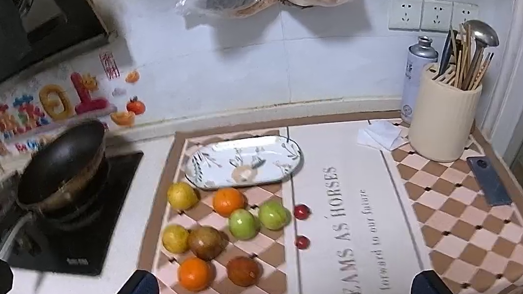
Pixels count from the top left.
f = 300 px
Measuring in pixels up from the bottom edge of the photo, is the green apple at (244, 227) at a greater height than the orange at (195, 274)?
yes
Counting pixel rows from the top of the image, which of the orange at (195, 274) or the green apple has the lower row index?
the green apple
